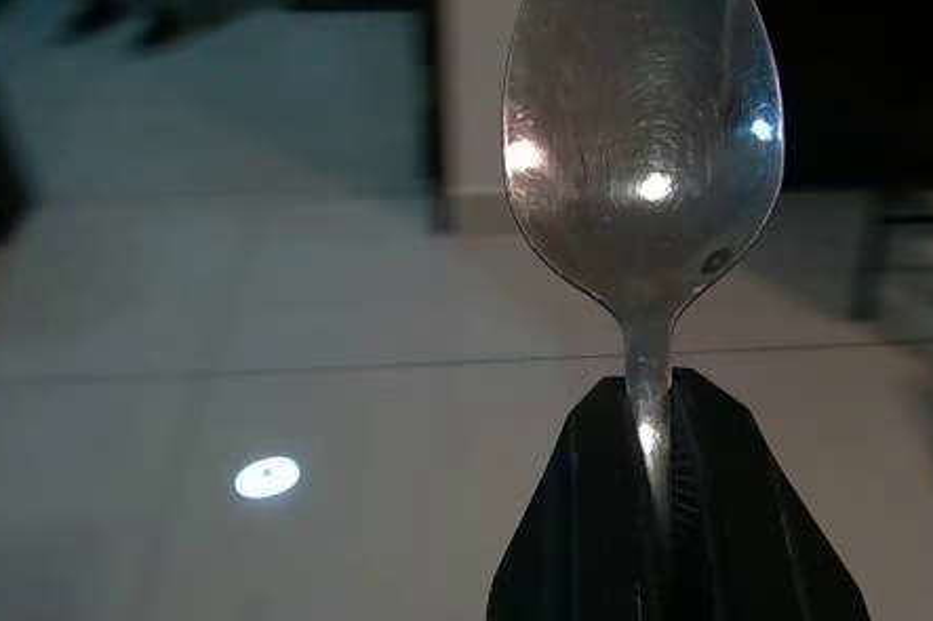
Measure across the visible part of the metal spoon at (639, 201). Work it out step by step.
Real size ≈ 3.7 cm
Opposite edges: (508, 201), (776, 201)
Apparent size = 776 − 508 = 268 px
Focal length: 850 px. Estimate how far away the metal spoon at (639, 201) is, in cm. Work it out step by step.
Depth = focal length × real size / apparent size = 850 × 3.7 / 268 = 11.7 cm
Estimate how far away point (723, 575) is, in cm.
7.0
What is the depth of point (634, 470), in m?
0.08
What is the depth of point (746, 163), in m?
0.12
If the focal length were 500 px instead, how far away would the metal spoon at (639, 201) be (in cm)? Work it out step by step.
Depth = focal length × real size / apparent size = 500 × 3.7 / 268 = 6.9 cm
